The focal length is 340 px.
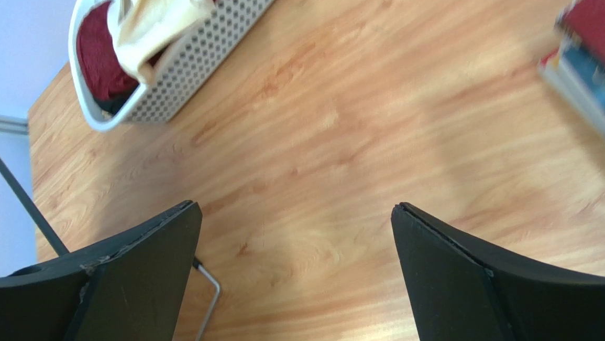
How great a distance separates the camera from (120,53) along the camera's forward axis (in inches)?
12.37

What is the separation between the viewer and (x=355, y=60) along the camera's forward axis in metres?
0.32

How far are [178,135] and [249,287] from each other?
0.750 feet

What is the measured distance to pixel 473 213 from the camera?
255mm

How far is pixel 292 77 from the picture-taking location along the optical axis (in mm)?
360

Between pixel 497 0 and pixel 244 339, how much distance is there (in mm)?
395

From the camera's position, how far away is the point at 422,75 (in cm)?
28.4

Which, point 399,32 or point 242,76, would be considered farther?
point 242,76

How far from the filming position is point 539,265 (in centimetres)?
8.3

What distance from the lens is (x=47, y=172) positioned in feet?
2.34

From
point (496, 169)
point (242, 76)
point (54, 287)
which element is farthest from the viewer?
point (242, 76)

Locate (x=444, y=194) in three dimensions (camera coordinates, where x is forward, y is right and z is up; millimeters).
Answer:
(267, 112, -19)

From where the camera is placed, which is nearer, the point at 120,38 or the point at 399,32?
the point at 399,32

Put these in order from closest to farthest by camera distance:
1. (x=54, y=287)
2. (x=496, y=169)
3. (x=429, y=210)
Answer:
(x=54, y=287) < (x=496, y=169) < (x=429, y=210)

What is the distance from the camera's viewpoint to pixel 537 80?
23.9 cm

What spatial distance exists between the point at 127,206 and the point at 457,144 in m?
0.48

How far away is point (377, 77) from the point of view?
12.06 inches

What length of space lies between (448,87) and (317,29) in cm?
14.9

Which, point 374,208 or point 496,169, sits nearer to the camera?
point 496,169

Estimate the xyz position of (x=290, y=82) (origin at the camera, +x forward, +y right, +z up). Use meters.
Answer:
(0.361, -0.013, 0.094)

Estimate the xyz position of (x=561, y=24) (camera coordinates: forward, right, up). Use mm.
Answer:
(168, 128, 72)

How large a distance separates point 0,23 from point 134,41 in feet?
1.60

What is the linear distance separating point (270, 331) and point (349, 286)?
10.8 centimetres
